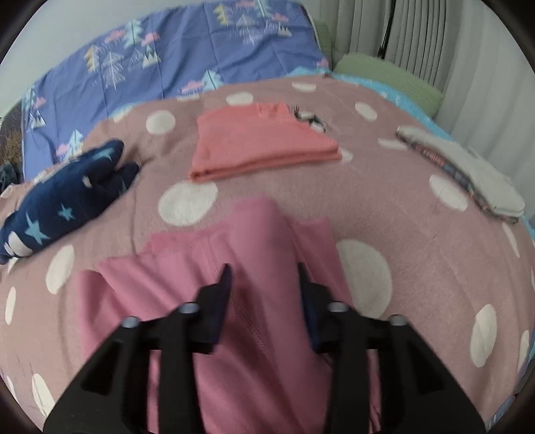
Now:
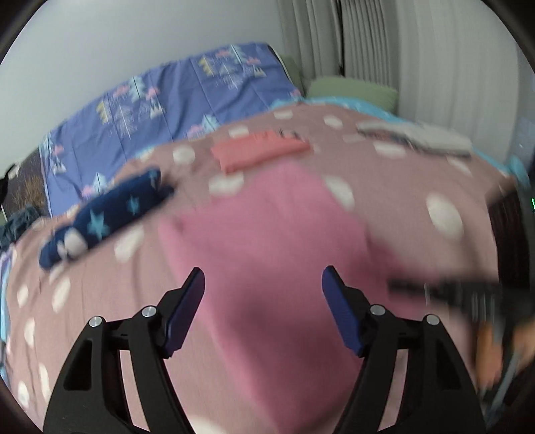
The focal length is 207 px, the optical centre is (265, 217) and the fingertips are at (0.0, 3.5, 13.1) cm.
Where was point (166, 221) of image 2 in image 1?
[90, 261]
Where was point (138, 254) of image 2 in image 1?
[66, 289]
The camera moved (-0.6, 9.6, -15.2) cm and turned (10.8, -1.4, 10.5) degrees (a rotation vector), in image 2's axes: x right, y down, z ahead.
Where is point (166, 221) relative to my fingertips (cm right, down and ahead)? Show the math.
Same point in image 1: (90, 261)
Lens distortion: too large to triangulate
Depth ≈ 29.9 cm
Right of the camera ≈ -15.6 cm
Down from the camera ≈ 0.7 cm
Offset = (right, down, depth) - fingertips = (-15.6, 0.7, 29.9) - (0.0, 3.5, 13.1) = (-15.6, -2.8, 16.8) cm
Would the fingertips close on that exact spot? no
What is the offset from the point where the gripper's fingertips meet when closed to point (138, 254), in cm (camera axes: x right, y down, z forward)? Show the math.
Same point in image 1: (66, 289)
Lens distortion: too large to triangulate
Depth ≈ 26.0 cm
Right of the camera ≈ -18.6 cm
Down from the camera ≈ 5.6 cm
Offset = (right, down, depth) - fingertips = (-18.6, 5.6, 26.0) - (0.0, 3.5, 13.1) = (-18.6, 2.1, 12.9) cm
Would the fingertips close on that exact spot? no
